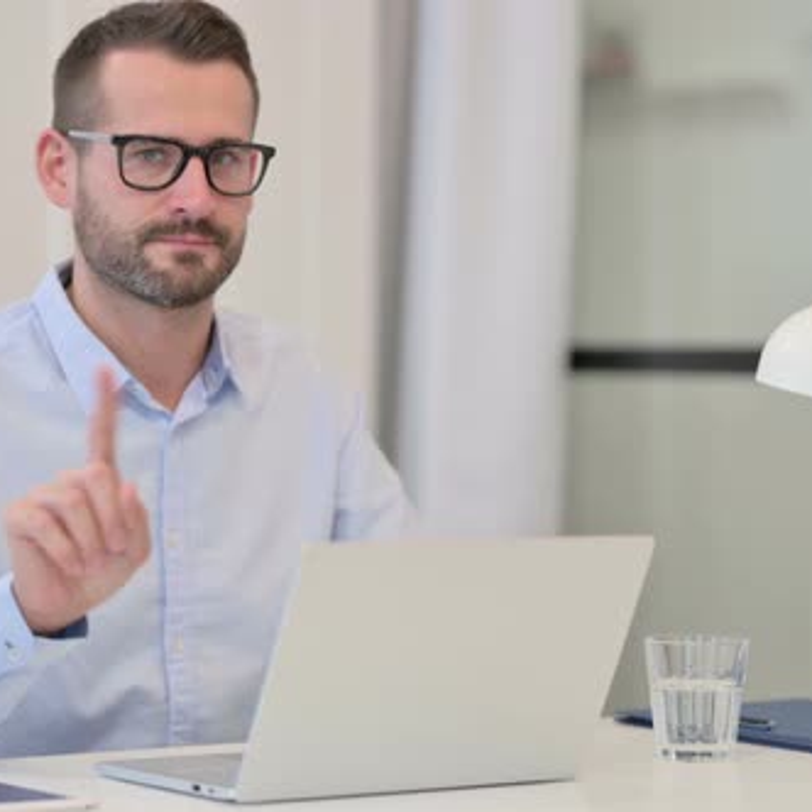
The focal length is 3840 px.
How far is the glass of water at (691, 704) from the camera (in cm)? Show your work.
Edge pixels: (696, 634), (696, 758)
Actual size ≈ 11.0 cm
Apparent size = 758 - 634 = 124 px
Depth = focal length * actual size / apparent size = 3840 * 11.0 / 124 = 340.6 cm
